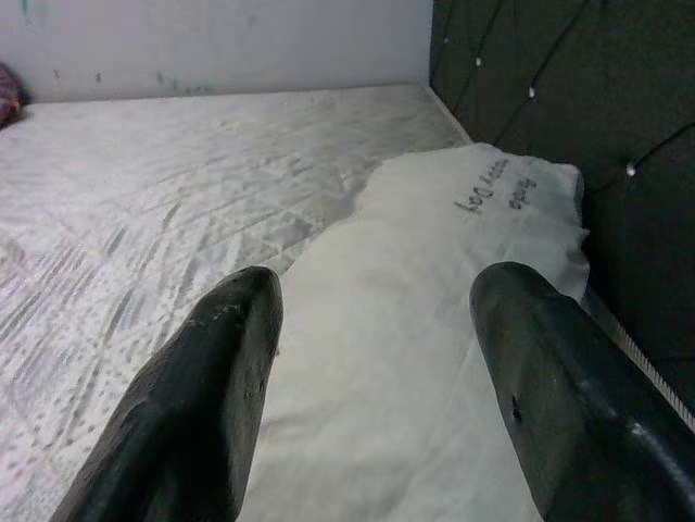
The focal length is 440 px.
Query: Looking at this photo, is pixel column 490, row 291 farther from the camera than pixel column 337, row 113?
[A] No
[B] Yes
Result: [A]
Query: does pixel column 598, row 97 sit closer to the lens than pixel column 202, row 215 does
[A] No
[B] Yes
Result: [B]
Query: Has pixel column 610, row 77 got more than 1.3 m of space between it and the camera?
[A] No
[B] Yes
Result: [A]
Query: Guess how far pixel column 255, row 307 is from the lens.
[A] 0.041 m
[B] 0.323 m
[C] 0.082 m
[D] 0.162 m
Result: [C]
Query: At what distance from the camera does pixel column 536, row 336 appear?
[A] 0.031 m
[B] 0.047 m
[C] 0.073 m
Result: [C]
